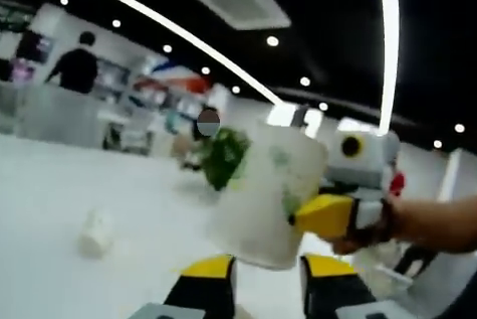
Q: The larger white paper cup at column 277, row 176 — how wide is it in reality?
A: About 4.9 cm, judging by the image.
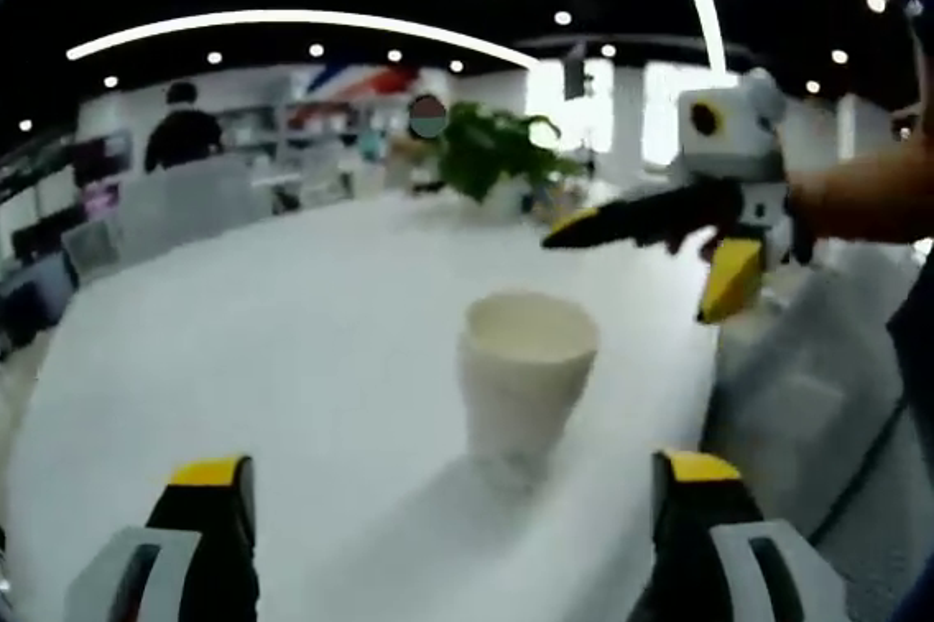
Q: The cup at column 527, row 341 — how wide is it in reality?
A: About 6.3 cm, judging by the image.
